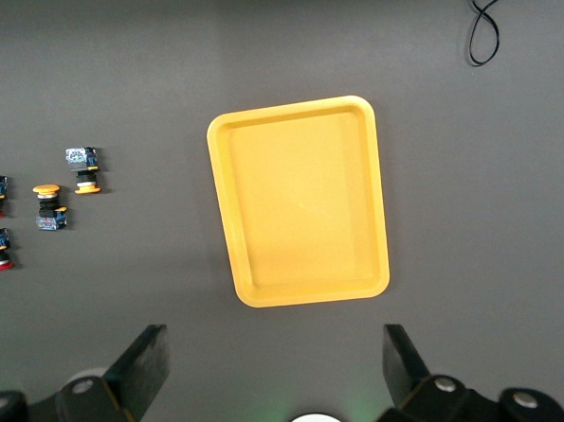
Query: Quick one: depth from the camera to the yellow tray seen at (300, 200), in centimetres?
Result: 62.1 centimetres
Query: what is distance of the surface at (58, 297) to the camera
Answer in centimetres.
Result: 72.5 centimetres
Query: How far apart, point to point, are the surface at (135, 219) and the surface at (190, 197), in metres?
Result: 0.114 metres
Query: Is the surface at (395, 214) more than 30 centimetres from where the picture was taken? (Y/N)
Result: Y
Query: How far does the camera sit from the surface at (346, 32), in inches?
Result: 21.8 inches
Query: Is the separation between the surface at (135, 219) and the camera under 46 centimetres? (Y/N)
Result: N
